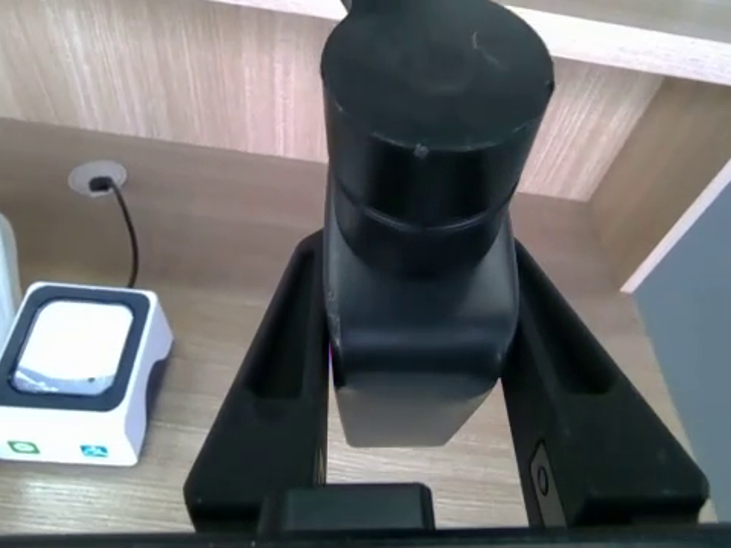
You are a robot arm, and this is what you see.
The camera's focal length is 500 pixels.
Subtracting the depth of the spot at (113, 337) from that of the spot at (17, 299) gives 56mm.
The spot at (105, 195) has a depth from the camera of 526mm.
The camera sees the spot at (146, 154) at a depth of 576mm.
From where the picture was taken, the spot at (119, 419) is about 320mm away.
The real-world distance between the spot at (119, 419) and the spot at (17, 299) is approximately 169mm.
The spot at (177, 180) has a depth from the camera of 557mm.
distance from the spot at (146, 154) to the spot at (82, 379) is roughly 334mm
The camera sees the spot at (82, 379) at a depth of 328mm.
